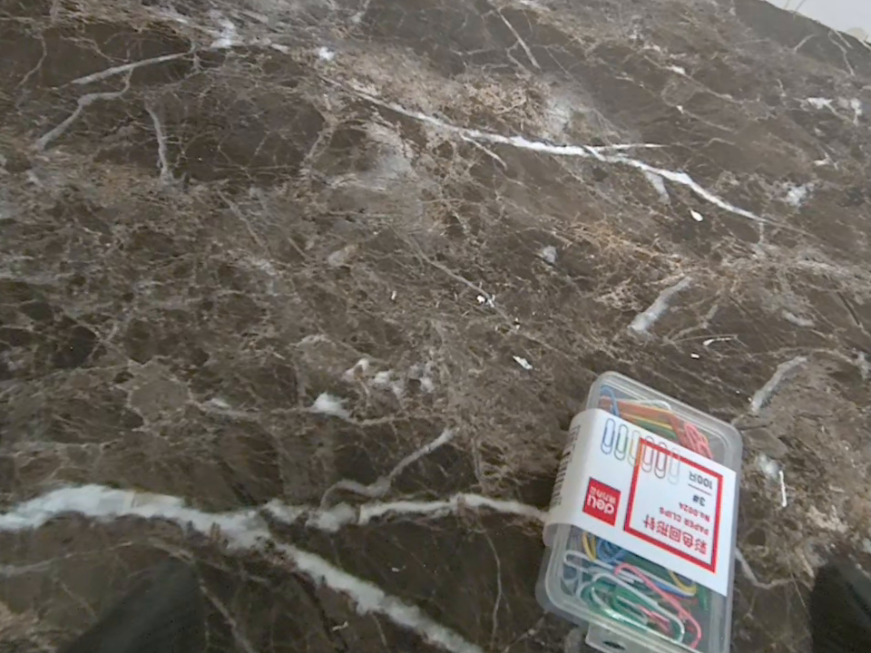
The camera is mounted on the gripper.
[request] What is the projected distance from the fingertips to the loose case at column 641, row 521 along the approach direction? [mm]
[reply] 61 mm
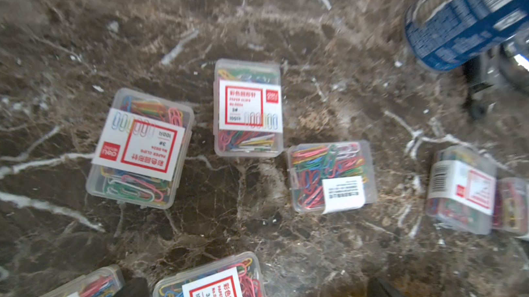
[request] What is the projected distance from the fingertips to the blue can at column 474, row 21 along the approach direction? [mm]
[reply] 161 mm
